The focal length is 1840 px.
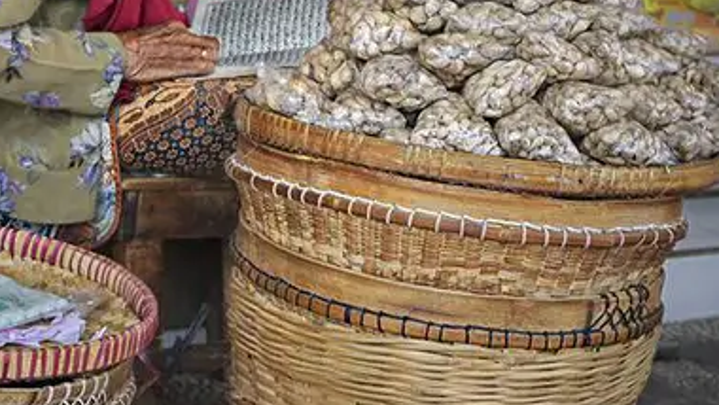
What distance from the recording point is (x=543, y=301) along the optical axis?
303cm

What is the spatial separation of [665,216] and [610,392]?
1.05ft

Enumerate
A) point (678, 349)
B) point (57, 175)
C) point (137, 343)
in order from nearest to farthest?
point (137, 343) < point (57, 175) < point (678, 349)

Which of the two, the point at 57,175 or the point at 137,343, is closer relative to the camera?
the point at 137,343

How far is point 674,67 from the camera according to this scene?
3.25 meters

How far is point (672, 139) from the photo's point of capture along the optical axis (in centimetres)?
313

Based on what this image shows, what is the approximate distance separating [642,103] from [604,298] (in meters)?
0.33

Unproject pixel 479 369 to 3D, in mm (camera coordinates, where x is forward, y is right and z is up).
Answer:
(3018, 197, -274)

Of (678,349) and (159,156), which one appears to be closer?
(159,156)

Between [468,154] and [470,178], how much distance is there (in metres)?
0.04

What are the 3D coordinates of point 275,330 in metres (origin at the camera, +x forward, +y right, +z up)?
(3.17, -0.15, -0.22)

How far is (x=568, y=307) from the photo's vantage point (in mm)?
3051

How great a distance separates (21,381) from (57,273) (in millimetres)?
439

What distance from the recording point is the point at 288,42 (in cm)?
386

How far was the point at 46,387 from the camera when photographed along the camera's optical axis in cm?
281

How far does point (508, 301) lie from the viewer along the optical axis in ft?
9.88

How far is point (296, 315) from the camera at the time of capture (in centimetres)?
312

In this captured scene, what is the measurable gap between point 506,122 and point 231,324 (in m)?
0.65

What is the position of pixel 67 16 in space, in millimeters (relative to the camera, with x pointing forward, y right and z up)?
(3477, -551, 351)

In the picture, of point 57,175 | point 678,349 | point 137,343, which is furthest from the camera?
point 678,349

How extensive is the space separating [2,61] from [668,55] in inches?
46.4

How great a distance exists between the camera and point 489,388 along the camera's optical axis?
9.96 feet
